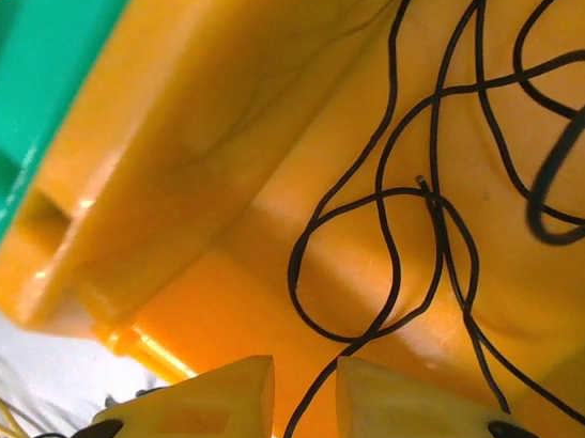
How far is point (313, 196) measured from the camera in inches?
4.79

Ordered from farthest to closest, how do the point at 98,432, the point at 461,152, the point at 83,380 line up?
the point at 83,380 → the point at 461,152 → the point at 98,432

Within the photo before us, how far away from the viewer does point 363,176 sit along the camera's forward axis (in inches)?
4.62

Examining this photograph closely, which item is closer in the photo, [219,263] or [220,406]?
[220,406]

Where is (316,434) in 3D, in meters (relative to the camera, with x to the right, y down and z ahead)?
(0.006, 0.052, 0.101)

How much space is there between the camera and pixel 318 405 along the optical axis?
107mm

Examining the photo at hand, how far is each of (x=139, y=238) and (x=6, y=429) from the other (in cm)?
16.9

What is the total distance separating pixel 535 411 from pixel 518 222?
5.2 cm

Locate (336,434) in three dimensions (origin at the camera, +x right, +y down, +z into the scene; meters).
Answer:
(0.011, 0.054, 0.103)

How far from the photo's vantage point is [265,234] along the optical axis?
0.418ft

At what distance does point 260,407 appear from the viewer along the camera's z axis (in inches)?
2.83

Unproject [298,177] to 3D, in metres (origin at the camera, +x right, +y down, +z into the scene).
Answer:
(0.002, -0.012, 0.121)

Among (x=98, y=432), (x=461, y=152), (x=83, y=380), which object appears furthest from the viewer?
(x=83, y=380)

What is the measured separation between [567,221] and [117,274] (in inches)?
4.23

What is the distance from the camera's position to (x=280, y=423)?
0.323ft

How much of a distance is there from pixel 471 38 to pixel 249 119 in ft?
0.216

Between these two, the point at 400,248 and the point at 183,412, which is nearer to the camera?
the point at 183,412

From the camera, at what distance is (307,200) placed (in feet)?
0.401

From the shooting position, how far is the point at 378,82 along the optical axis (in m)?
0.110

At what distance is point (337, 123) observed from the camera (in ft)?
0.377

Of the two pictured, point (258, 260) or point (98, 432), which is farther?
point (258, 260)

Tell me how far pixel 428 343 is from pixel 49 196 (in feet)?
0.358

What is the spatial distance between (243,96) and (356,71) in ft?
0.188
